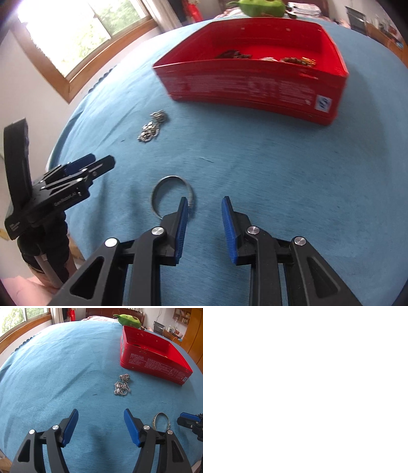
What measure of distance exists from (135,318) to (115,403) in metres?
0.680

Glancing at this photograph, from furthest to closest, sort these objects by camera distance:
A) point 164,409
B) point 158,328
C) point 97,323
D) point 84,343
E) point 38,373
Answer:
point 158,328
point 97,323
point 84,343
point 38,373
point 164,409

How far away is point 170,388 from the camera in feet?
0.636

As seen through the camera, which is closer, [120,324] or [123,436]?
[123,436]

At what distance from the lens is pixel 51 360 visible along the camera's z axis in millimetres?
221

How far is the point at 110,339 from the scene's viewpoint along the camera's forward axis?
316 millimetres

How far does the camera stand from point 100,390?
0.175 m

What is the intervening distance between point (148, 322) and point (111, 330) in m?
2.809

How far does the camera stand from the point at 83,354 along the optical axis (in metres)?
0.238

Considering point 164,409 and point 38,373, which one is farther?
point 38,373

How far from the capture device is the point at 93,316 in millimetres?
1792

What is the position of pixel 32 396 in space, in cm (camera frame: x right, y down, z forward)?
(-15.6, 1.4, 15.2)

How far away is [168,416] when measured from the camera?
148mm

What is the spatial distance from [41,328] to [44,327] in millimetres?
107

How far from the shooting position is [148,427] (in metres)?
0.071

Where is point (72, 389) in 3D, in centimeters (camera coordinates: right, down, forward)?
(-5.8, -0.1, 17.1)

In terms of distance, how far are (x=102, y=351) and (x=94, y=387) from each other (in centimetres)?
13.9

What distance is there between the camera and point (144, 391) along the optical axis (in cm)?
18.1

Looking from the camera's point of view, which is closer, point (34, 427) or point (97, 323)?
point (34, 427)

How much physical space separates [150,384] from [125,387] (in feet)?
0.235

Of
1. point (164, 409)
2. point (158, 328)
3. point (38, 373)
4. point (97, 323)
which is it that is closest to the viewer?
point (164, 409)

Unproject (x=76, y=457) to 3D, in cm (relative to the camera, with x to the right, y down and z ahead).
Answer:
(-3.9, 10.4, 10.1)

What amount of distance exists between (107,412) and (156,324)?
8.655 ft
